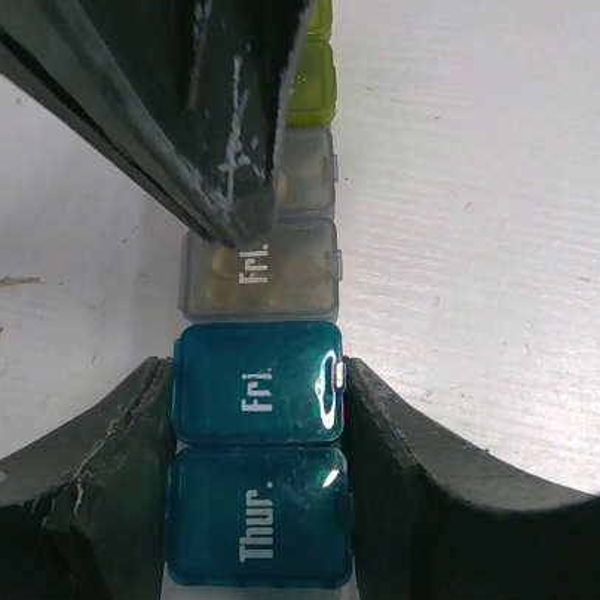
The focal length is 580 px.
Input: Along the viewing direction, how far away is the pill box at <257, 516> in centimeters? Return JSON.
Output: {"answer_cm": 12.1}
